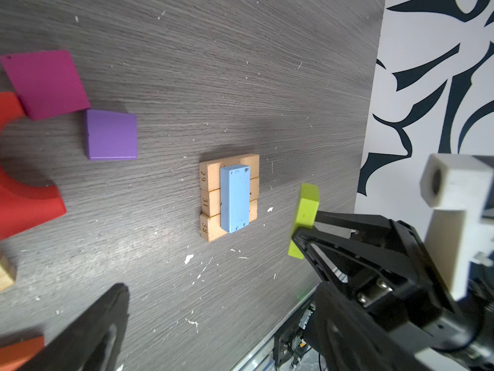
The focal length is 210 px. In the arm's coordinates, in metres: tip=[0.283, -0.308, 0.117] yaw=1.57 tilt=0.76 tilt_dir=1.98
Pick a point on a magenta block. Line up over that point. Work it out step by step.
Magenta block: pixel (43, 83)
Going straight down, the gripper lands at: (135, 224)
Gap right in the image: about -0.047 m
Gap up in the image: about 0.092 m
Image right, in the arm's axes = (cos(yaw), sin(yaw)) = (cos(1.57), sin(1.57)) = (0.001, 1.000)
Image up, in the arm's axes = (-sin(yaw), cos(yaw)) = (-1.000, 0.001)
Move = gap right * image right + gap up * image up = -0.047 * (0.001, 1.000) + 0.092 * (-1.000, 0.001) = (-0.092, -0.047) m
Goal = tip + move = (0.283, -0.308) + (-0.092, -0.047) = (0.191, -0.355) m
Distance to move = sqrt((-0.092)^2 + (-0.047)^2) = 0.103 m
Already lined up (within 0.02 m)? 0.103 >= 0.02, so no
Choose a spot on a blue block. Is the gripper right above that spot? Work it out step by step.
Blue block: pixel (235, 197)
Going straight down, the gripper lands at: (135, 224)
Gap right in the image: about 0.086 m
Gap up in the image: about 0.012 m
Image right, in the arm's axes = (cos(yaw), sin(yaw)) = (cos(1.57), sin(1.57)) = (0.001, 1.000)
Image up, in the arm's axes = (-sin(yaw), cos(yaw)) = (-1.000, 0.001)
Move = gap right * image right + gap up * image up = 0.086 * (0.001, 1.000) + 0.012 * (-1.000, 0.001) = (-0.012, 0.086) m
Goal = tip + move = (0.283, -0.308) + (-0.012, 0.086) = (0.271, -0.222) m
Distance to move = sqrt((-0.012)^2 + 0.086^2) = 0.087 m
Lined up (within 0.02 m)? 0.087 >= 0.02, so no
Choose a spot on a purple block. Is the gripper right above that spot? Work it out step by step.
Purple block: pixel (110, 134)
Going straight down, the gripper lands at: (135, 224)
Gap right in the image: about -0.017 m
Gap up in the image: about 0.068 m
Image right, in the arm's axes = (cos(yaw), sin(yaw)) = (cos(1.57), sin(1.57)) = (0.001, 1.000)
Image up, in the arm's axes = (-sin(yaw), cos(yaw)) = (-1.000, 0.001)
Move = gap right * image right + gap up * image up = -0.017 * (0.001, 1.000) + 0.068 * (-1.000, 0.001) = (-0.068, -0.017) m
Goal = tip + move = (0.283, -0.308) + (-0.068, -0.017) = (0.215, -0.325) m
Distance to move = sqrt((-0.068)^2 + (-0.017)^2) = 0.070 m
Lined up (within 0.02 m)? 0.070 >= 0.02, so no
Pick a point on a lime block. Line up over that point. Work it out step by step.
Lime block: pixel (305, 212)
Going straight down, the gripper lands at: (135, 224)
Gap right in the image: about 0.111 m
Gap up in the image: about 0.007 m
Image right, in the arm's axes = (cos(yaw), sin(yaw)) = (cos(1.57), sin(1.57)) = (0.001, 1.000)
Image up, in the arm's axes = (-sin(yaw), cos(yaw)) = (-1.000, 0.001)
Move = gap right * image right + gap up * image up = 0.111 * (0.001, 1.000) + 0.007 * (-1.000, 0.001) = (-0.007, 0.111) m
Goal = tip + move = (0.283, -0.308) + (-0.007, 0.111) = (0.276, -0.197) m
Distance to move = sqrt((-0.007)^2 + 0.111^2) = 0.111 m
Already lined up (within 0.02 m)? 0.111 >= 0.02, so no
